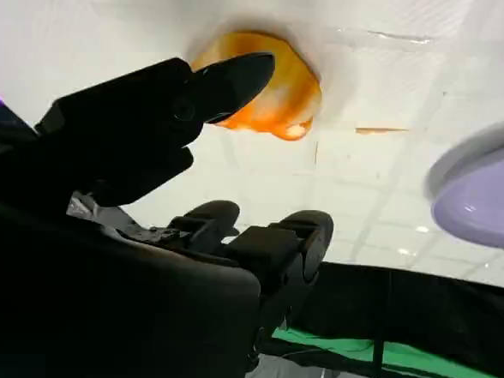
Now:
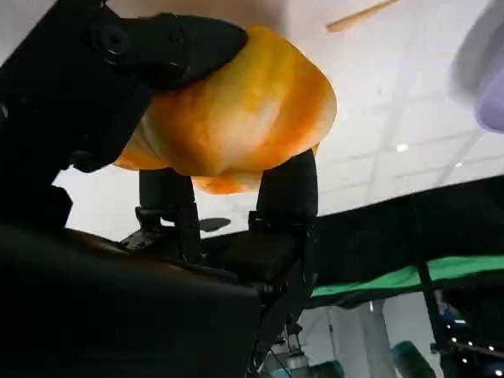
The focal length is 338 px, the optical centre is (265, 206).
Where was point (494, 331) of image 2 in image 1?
out of view
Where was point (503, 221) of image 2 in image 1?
[460, 331]
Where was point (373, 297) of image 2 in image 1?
[326, 365]
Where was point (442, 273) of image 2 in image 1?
[393, 358]
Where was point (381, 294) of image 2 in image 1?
[334, 362]
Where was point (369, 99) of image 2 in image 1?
[370, 179]
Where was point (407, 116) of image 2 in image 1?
[392, 200]
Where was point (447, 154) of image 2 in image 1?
[417, 242]
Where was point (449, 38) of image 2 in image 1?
[424, 160]
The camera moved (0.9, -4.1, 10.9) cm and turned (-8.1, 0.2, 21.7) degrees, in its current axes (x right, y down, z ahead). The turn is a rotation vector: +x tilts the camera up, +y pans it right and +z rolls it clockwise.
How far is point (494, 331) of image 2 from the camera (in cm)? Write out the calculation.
Match in image 1: out of view, so can't triangulate
Estimated depth ~ 262.2 cm
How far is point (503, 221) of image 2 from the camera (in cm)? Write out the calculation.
Match in image 1: (460, 331)
Lens distortion: small
With the camera's turn undone = (460, 331) rotated by (8.1, -0.2, -21.7) degrees = (476, 203)
Disparity in x = 476 - 503 = -27 px
Pixels from centre = 476 - 265 = 211 px
Depth = (focal length * move right - pixels from centre * move ahead) / disparity = (338 * 0.9 - 211 * 10.9) / (-27) = (304.2 - 2299.9) / (-27) = -1995.7 / (-27) = 73.9 cm
